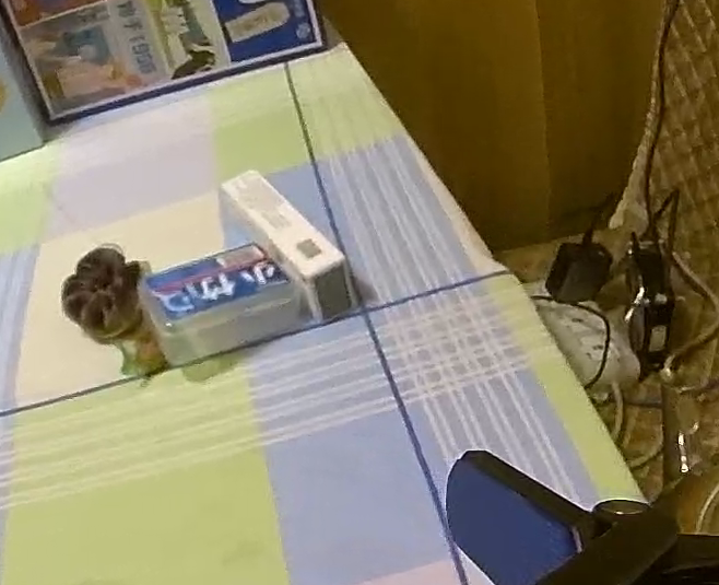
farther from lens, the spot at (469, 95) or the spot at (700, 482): the spot at (469, 95)
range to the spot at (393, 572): 14 in
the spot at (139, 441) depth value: 18 in
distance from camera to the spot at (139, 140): 28 in
